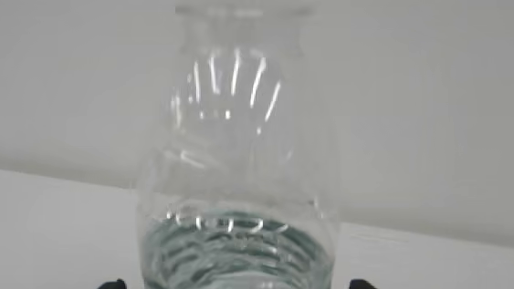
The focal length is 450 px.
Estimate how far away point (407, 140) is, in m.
0.313
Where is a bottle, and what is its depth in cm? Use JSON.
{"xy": [236, 188], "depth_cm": 35.2}
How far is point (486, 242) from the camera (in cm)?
33.8
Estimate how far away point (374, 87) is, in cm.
30.0
